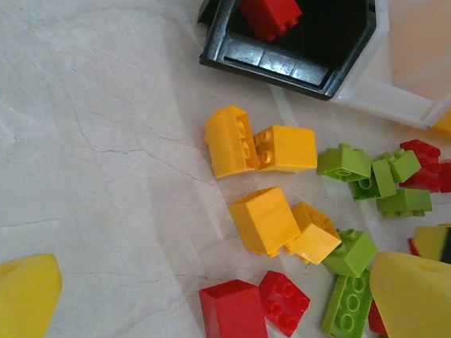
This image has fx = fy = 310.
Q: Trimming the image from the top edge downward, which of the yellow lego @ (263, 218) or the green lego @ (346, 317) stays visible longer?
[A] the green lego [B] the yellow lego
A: [A] the green lego
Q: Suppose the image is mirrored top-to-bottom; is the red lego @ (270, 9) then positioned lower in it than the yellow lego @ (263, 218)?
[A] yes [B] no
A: [A] yes
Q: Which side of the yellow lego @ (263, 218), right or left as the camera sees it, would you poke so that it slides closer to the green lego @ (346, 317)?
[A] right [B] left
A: [B] left
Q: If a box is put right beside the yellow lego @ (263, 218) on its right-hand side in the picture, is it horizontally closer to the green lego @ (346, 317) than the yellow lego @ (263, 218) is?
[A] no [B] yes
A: [B] yes
